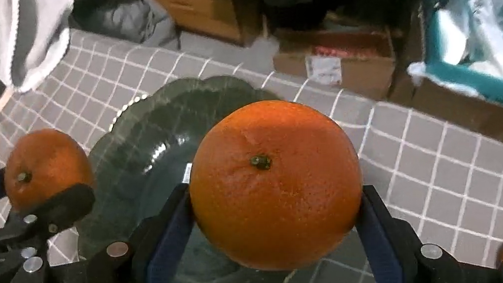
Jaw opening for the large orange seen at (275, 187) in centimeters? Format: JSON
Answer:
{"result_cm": 5.9}
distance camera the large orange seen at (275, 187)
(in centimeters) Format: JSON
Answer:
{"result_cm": 8.9}
